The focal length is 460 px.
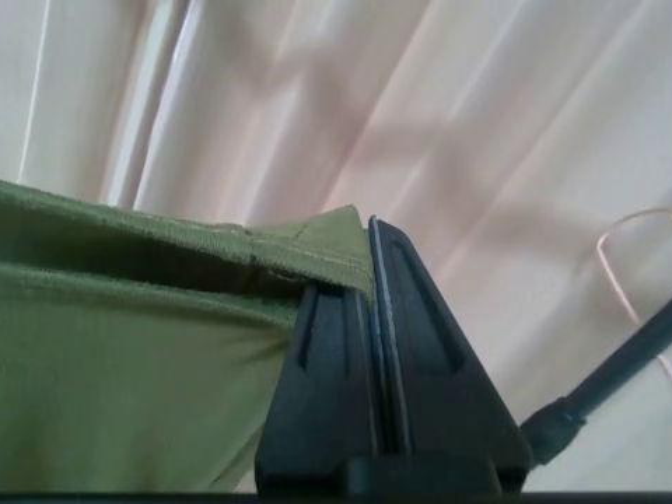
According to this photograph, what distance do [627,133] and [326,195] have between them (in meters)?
0.35

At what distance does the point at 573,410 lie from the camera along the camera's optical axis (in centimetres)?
32.1

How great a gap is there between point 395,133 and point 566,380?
419 mm

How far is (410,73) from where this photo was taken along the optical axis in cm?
53.3

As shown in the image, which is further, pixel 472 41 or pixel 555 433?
pixel 472 41

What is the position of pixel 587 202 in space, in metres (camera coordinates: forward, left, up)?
(0.531, -0.291, 0.058)

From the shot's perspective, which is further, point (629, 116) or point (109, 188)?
point (109, 188)

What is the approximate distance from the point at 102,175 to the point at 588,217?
685 millimetres

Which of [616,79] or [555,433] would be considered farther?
[616,79]

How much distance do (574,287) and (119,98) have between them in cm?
66.5

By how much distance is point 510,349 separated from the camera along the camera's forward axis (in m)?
0.64

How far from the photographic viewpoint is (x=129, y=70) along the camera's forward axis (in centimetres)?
62.0

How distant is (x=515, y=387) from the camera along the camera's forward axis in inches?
26.44

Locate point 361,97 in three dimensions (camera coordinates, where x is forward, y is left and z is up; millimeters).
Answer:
(532, -30, 180)

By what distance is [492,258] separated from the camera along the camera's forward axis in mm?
585

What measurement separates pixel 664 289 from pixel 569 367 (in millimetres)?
159

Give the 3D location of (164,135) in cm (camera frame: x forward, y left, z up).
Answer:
(62.3, 23.5, 16.0)

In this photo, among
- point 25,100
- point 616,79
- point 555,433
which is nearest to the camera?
point 555,433

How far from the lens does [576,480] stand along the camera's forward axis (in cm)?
72.3

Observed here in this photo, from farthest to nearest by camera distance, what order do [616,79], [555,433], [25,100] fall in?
[25,100] > [616,79] > [555,433]

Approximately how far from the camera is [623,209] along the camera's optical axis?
0.53 metres

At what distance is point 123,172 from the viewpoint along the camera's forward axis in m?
0.71

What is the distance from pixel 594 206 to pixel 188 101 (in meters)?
0.51
